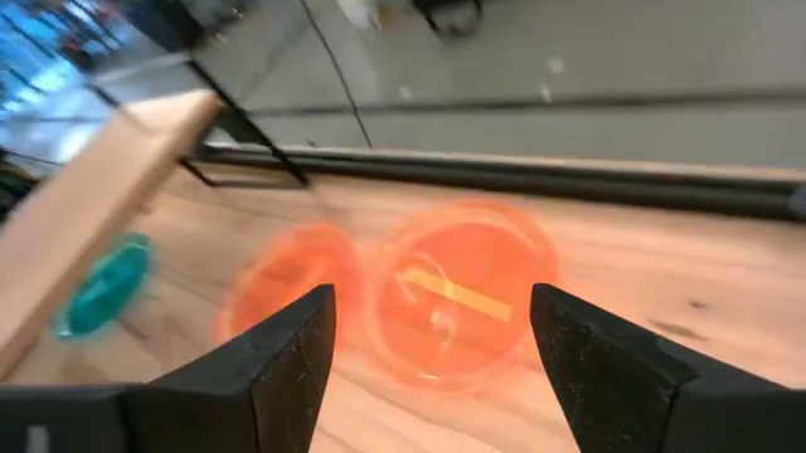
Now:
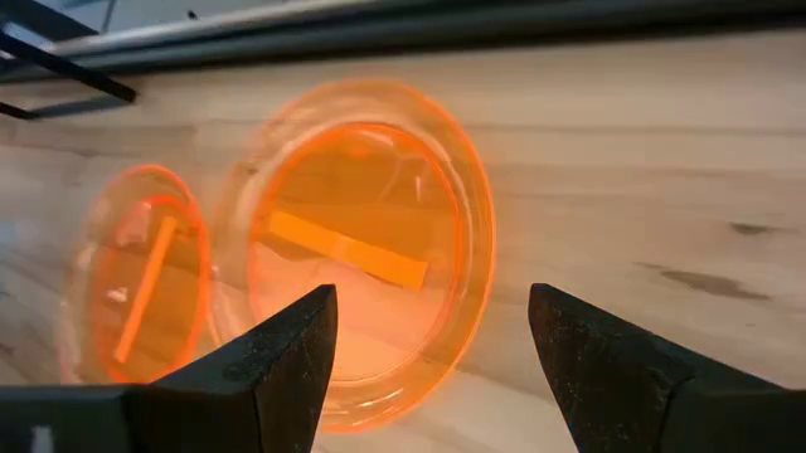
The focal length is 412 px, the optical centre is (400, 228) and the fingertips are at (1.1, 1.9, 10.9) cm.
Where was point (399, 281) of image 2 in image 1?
[492, 314]
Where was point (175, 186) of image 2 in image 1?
[334, 243]
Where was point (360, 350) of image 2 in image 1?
[455, 351]
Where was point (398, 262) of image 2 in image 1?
[492, 303]
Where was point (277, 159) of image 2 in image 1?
[415, 236]
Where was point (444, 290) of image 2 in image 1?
[522, 321]
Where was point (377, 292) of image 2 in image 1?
[474, 319]
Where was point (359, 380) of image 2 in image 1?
[451, 369]
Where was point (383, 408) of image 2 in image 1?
[466, 386]
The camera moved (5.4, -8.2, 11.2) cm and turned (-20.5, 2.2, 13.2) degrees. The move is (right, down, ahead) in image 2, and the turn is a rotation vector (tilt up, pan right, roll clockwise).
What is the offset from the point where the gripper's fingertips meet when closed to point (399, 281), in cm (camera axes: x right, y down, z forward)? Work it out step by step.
Same point in image 1: (492, 314)
Lens distortion: small
Corrected for the turn = (492, 314) rotated by (20.5, -2.2, -13.2) degrees = (475, 145)
Disparity in y = 145 − 281 = -136 px
Pixels from centre = 145 − 228 = -83 px
Depth = (focal length × move down − pixels from centre × move ahead) ÷ disparity = (412 × (-8.2) − (-83) × 11.2) ÷ (-136) = (-3378.4 − (-929.6)) ÷ (-136) = -2448.8 ÷ (-136) = 18.0 cm
Right of the camera = (x − centre x) × depth ÷ focal length = (399 − 400) × 18.0 ÷ 412 = 0.0 cm
Down from the camera = (y − centre y) × depth ÷ focal length = (281 − 228) × 18.0 ÷ 412 = 2.3 cm
Offset = (right, down, depth) − fingertips = (0.0, 2.3, 18.0) − (1.1, 1.9, 10.9) = (-1.1, 0.4, 7.1) cm
Would the fingertips close on that exact spot? no
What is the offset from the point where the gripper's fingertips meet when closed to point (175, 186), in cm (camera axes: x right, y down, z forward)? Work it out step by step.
Same point in image 1: (334, 243)
Lens distortion: small
Corrected for the turn = (334, 243) rotated by (20.5, -2.2, -13.2) degrees = (302, 110)
Disparity in x = 302 − 175 = 127 px
Pixels from centre = 302 − 400 = -98 px
Depth = (focal length × move right − pixels from centre × move ahead) ÷ disparity = (412 × 5.4 − (-98) × 11.2) ÷ 127 = (2224.8 − (-1097.6)) ÷ 127 = 3322.4 ÷ 127 = 26.2 cm
Right of the camera ≈ -14.5 cm
Down from the camera ≈ -2.7 cm
Offset = (right, down, depth) − fingertips = (-14.5, -2.7, 26.2) − (1.1, 1.9, 10.9) = (-15.6, -4.6, 15.3) cm
Would the fingertips close on that exact spot? no
